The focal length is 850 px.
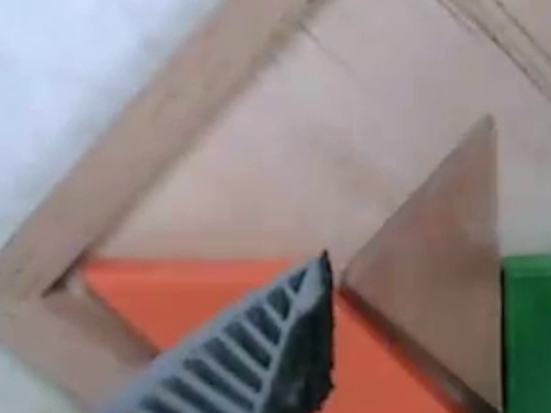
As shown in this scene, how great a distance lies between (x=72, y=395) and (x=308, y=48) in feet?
0.238

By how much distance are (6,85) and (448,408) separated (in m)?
0.090

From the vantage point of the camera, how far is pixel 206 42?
136 mm

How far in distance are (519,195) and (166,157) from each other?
0.194ft

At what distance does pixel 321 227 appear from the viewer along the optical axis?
0.145 meters

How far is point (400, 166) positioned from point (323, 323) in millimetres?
34

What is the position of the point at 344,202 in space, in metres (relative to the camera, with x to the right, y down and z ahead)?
(0.012, -0.001, 0.143)

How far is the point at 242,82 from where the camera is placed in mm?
138

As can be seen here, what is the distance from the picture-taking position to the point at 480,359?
0.147 meters

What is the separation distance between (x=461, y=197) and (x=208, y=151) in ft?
0.140

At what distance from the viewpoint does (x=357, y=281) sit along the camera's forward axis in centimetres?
14.6

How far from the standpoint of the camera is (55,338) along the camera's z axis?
15.2 cm

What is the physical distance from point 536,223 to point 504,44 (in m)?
0.031

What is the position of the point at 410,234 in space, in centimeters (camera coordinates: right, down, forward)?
(2.3, 0.5, 14.3)

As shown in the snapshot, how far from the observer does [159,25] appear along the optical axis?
0.138 m

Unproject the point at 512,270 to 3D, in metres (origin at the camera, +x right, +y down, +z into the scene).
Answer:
(0.039, 0.011, 0.140)

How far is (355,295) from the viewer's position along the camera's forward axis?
147 millimetres

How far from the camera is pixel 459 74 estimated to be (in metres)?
0.136
